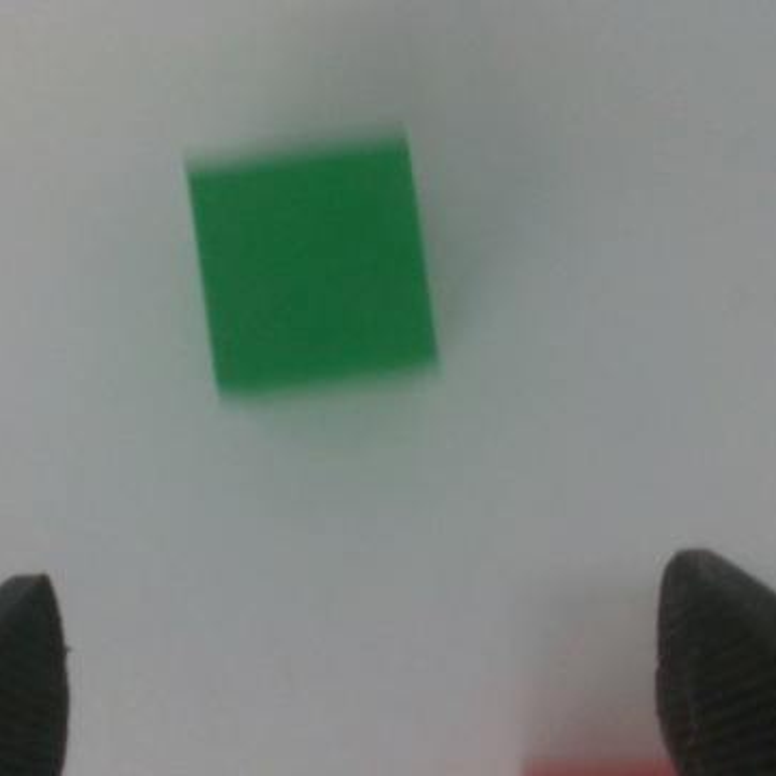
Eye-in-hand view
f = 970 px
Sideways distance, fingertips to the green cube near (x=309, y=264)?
left: 0.4 inches
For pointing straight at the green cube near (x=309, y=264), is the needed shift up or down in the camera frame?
up
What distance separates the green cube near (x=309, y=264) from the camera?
7.9 inches
